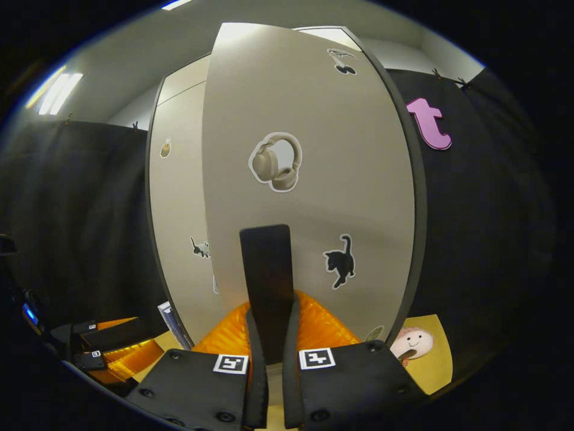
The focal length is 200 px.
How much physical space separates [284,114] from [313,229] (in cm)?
11.1

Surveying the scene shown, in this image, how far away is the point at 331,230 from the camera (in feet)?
0.499

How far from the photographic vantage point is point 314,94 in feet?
0.461

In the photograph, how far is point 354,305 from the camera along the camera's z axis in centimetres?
16.1

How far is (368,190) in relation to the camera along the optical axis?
5.96 inches

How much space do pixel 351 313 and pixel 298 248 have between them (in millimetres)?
99

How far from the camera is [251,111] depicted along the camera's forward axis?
0.135 m

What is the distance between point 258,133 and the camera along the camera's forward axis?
0.138m

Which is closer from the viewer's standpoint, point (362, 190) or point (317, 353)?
point (317, 353)

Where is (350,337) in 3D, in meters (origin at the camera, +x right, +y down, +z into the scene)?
(0.038, 0.077, 0.083)

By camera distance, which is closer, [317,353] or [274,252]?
[317,353]

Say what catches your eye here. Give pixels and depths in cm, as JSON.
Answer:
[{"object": "headphone sticker", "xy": [275, 162], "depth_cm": 14.2}, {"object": "black cat sticker", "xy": [338, 260], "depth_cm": 15.5}]

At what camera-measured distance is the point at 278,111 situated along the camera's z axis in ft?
0.455

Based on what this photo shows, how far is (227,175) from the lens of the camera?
13.4 centimetres

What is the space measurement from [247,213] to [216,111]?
0.333ft

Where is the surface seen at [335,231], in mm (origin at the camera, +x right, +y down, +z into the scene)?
(40, 15, 153)
